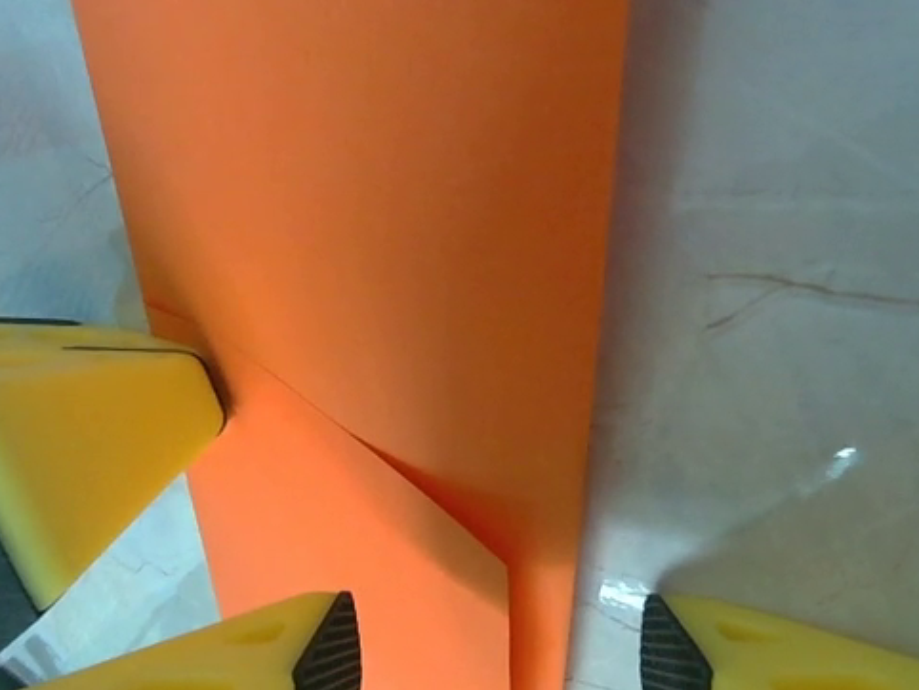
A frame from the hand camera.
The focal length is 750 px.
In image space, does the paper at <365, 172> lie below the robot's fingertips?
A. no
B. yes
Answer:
A
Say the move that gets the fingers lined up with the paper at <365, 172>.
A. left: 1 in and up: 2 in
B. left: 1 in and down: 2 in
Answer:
A
